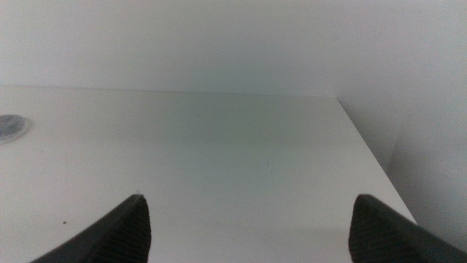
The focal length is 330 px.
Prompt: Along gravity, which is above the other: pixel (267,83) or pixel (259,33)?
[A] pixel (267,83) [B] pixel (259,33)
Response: B

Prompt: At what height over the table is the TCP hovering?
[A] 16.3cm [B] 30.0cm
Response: A

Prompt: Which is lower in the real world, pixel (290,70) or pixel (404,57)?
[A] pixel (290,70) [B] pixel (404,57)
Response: A

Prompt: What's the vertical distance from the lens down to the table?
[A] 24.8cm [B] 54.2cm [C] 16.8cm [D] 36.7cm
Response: A

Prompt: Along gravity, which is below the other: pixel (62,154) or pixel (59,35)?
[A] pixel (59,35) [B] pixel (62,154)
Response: B

